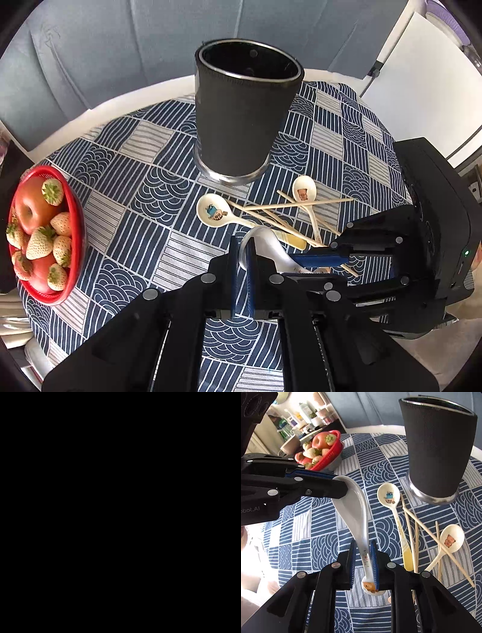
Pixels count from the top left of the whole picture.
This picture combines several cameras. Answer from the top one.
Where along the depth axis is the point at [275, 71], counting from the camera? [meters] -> 0.178 m
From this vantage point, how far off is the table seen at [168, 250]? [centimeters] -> 21.2 cm
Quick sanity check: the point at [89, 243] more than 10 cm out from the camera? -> yes
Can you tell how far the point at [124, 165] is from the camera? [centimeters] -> 24.5 cm
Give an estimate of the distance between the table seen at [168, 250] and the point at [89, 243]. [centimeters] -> 12.6 cm
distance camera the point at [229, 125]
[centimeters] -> 16.5 cm
